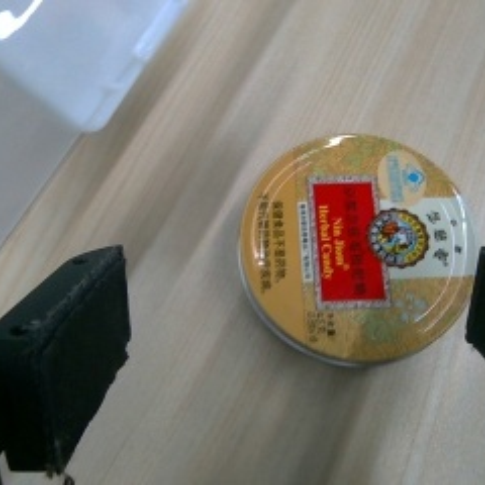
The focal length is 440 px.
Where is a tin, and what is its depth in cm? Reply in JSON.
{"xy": [358, 243], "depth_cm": 12.7}
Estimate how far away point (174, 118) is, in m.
0.169
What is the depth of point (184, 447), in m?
0.132
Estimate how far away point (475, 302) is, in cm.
9.4
